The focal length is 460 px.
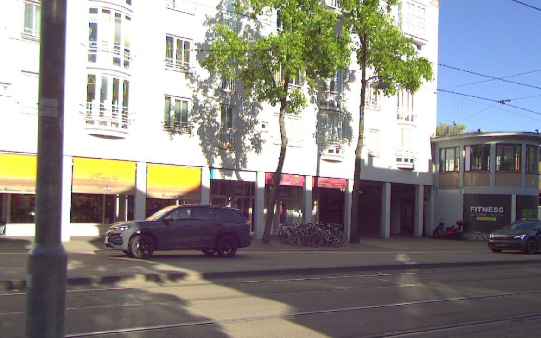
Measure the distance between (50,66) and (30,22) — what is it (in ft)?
0.57

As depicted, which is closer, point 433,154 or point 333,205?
point 433,154

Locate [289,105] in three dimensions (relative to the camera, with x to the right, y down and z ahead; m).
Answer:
(0.83, -2.81, 21.70)

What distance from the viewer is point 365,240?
2485 centimetres

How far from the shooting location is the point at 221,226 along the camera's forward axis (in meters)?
14.7

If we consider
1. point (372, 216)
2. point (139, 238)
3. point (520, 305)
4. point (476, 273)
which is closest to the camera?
point (520, 305)

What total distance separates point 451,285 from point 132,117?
1498 cm

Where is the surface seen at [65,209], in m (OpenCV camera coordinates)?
(-8.54, 1.59, 18.23)

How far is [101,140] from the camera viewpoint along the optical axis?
1922 centimetres

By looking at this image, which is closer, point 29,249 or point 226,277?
point 226,277

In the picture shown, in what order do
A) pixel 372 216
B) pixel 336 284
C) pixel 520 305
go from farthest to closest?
pixel 372 216, pixel 336 284, pixel 520 305

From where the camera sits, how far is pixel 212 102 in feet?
74.4

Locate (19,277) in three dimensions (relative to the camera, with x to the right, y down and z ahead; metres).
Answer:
(-4.73, 1.94, 8.10)

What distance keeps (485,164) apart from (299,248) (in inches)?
684

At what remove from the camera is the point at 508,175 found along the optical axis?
30.1 metres

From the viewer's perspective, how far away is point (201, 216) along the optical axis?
14806 millimetres

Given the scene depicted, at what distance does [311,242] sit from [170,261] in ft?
36.8

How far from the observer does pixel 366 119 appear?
29205 mm

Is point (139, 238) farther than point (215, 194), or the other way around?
point (215, 194)

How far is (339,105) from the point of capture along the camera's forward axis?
28014mm

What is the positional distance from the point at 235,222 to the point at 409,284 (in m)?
6.45

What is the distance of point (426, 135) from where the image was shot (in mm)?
32690

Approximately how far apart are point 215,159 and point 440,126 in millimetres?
22621
